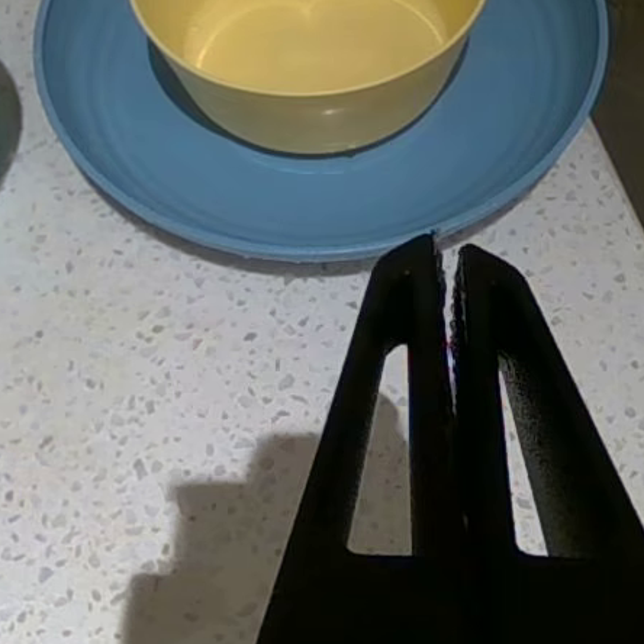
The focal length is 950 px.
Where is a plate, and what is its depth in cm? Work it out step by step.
Position in the image: (250, 202)
Edges: (34, 56), (606, 35)
Apparent span = √((606 − 34)² + (56 − 35)²) = 572 px
Real span ≈ 20.1 cm
Distance from the camera = focal length × real span ÷ apparent span = 950 × 20.1 ÷ 572 = 33.4 cm
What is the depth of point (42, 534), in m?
0.284
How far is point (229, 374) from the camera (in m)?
0.311
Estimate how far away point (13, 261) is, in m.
0.333
